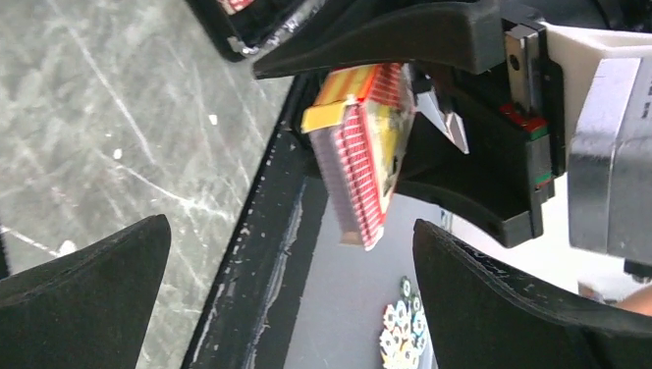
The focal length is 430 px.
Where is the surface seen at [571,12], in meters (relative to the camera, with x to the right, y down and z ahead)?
(0.094, -0.066, 0.165)

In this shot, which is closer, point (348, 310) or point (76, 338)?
point (76, 338)

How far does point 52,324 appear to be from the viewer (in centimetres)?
8.0

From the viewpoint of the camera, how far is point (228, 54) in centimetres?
40.7

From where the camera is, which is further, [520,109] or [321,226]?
[321,226]

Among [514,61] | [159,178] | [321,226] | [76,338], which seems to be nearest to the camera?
[76,338]

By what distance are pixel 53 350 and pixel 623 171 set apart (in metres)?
0.125

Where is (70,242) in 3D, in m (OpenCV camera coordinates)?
(-0.175, 0.040, 0.280)

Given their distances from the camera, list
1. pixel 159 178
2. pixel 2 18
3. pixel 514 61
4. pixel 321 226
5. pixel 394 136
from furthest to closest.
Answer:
1. pixel 321 226
2. pixel 159 178
3. pixel 2 18
4. pixel 394 136
5. pixel 514 61

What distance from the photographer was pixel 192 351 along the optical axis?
14.09 inches

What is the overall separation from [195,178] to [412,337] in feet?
1.641

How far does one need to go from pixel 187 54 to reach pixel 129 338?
0.319 metres

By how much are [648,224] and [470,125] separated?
0.099m

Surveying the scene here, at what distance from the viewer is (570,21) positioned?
164 millimetres

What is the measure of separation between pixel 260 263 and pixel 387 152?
0.914 ft

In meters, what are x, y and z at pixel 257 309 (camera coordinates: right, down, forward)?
(-0.069, 0.125, 0.424)

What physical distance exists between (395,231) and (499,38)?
1.943 ft

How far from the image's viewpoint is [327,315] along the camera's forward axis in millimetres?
523

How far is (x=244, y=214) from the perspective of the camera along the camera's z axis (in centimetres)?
42.7

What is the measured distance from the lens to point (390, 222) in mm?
694

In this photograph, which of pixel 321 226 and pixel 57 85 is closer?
pixel 57 85

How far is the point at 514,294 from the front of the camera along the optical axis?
0.084m

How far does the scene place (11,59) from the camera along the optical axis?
25.9 centimetres
